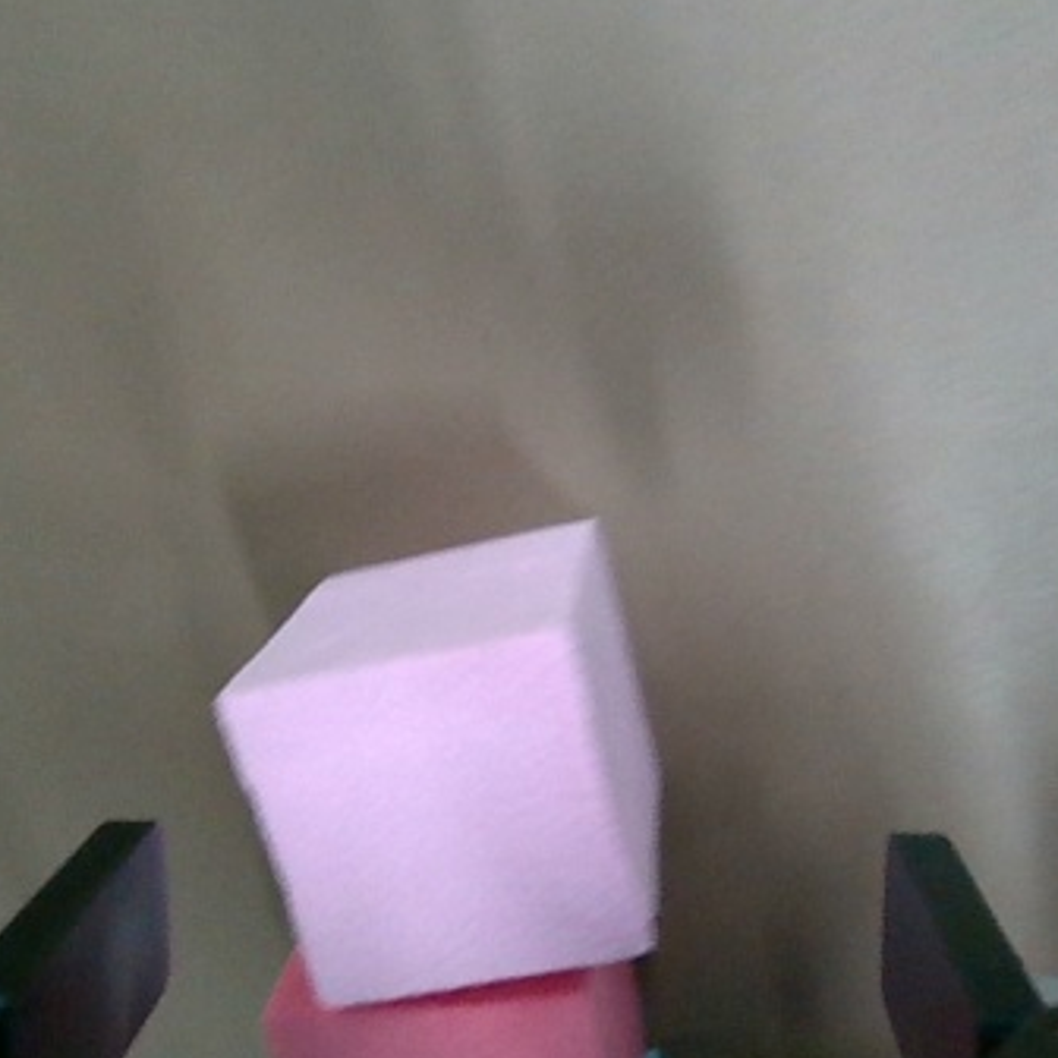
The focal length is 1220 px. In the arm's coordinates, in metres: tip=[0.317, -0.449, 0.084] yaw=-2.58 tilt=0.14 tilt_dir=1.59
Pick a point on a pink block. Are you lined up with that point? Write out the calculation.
Pink block: at (445, 769)
Spot straight below the gripper: (554, 783)
Error right in the image ≈ -0.018 m
Error up in the image ≈ 0.002 m
Image right, in the arm's axes = (cos(yaw), sin(yaw)) = (cos(-2.58), sin(-2.58)) = (-0.846, -0.533)
Image up, in the arm's axes = (-sin(yaw), cos(yaw)) = (0.533, -0.846)
Move = error right × image right + error up × image up = -0.018 × (-0.846, -0.533) + 0.002 × (0.533, -0.846) = (0.016, 0.008) m
New position = tip + move = (0.317, -0.449) + (0.016, 0.008) = (0.333, -0.441) m
Length of the move = √(0.016² + 0.008²) = 0.018 m
Lined up (within 0.02 m)? 0.018 < 0.02, so yes
